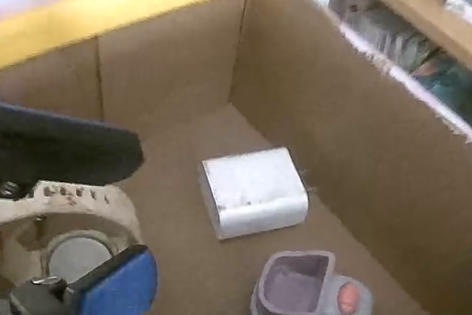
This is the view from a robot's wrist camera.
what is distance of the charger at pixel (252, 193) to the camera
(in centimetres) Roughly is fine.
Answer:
28
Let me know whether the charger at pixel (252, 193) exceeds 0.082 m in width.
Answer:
nope
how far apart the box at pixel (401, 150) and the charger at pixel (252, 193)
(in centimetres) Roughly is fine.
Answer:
8
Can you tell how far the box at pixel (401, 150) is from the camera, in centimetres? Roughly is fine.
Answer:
25
